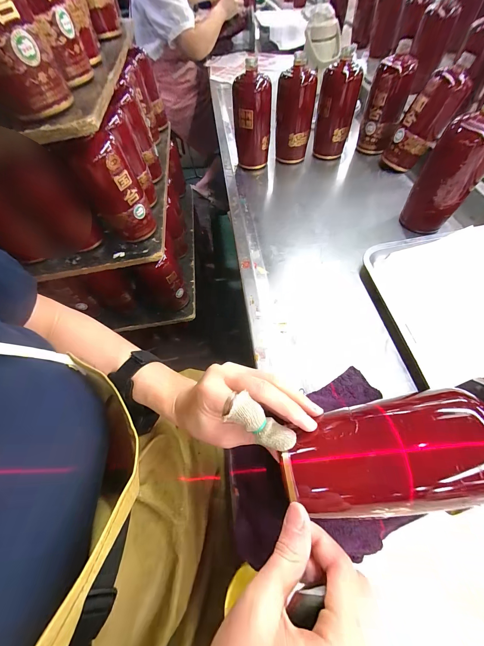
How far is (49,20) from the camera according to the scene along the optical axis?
12.17 inches

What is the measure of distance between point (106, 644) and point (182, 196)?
1.012 m

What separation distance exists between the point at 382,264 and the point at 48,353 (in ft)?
1.564

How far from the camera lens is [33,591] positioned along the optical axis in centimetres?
12.6

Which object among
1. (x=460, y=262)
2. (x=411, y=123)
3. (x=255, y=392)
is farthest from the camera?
(x=411, y=123)

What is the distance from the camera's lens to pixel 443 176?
414 mm

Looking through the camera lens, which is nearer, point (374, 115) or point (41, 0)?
point (41, 0)

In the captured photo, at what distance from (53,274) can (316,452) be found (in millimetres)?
531

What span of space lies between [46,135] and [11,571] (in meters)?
0.412

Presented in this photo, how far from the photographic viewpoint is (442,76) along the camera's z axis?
485 millimetres

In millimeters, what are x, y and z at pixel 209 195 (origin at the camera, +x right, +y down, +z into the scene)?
(-199, -790, 1576)

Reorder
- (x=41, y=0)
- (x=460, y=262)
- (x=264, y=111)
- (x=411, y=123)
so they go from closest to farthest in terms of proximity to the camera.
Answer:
(x=41, y=0) → (x=460, y=262) → (x=411, y=123) → (x=264, y=111)

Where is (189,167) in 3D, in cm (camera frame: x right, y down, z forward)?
(-37.5, -111.6, 182.5)

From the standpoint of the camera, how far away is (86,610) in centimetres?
21.5

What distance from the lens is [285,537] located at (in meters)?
0.174

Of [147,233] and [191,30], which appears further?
[191,30]

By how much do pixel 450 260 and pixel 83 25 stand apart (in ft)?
2.240

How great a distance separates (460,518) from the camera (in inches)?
9.68

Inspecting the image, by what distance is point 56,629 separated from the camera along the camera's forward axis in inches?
4.43

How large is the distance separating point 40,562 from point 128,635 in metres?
0.197

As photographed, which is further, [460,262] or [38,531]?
[460,262]

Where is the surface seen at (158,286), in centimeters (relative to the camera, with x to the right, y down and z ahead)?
(-19.2, -8.5, 58.8)

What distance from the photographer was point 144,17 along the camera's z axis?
1021 mm
